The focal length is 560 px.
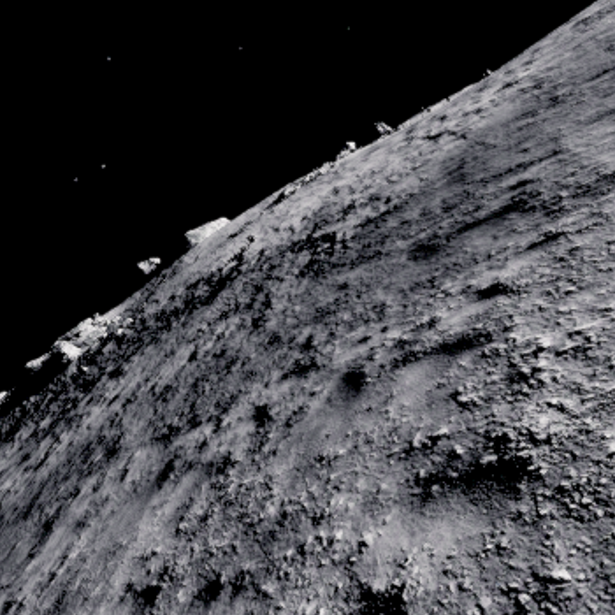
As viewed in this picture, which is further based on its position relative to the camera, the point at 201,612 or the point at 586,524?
the point at 201,612

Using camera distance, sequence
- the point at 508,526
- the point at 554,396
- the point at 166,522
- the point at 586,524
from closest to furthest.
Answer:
the point at 586,524 → the point at 508,526 → the point at 554,396 → the point at 166,522

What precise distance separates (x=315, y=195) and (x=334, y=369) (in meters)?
28.2

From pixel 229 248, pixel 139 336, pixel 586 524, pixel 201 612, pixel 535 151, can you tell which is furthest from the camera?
pixel 229 248

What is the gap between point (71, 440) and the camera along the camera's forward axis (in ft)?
61.9

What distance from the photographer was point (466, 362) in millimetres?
5241

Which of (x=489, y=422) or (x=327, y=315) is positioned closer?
(x=489, y=422)

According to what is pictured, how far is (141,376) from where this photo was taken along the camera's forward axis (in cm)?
1981

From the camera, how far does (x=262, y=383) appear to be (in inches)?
407

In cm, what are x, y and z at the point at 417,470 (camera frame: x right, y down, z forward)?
(75, 111, 430)

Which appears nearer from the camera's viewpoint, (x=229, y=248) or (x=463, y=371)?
(x=463, y=371)

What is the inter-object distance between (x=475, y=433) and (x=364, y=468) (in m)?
1.13

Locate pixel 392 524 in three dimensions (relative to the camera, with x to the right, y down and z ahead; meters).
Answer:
(0.52, 1.36, 3.96)

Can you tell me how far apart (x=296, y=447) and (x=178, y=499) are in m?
2.37

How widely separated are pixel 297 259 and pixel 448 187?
663 centimetres

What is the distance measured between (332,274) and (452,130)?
8930 mm

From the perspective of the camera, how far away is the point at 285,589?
14.0 ft

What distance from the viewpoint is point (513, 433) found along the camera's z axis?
3.82m

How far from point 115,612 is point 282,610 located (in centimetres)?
305

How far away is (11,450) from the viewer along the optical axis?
29861 millimetres

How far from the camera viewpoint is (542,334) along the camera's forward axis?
4.75 m

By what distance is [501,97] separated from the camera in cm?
1868

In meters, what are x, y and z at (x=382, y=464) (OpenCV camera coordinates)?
(0.56, 1.19, 4.75)
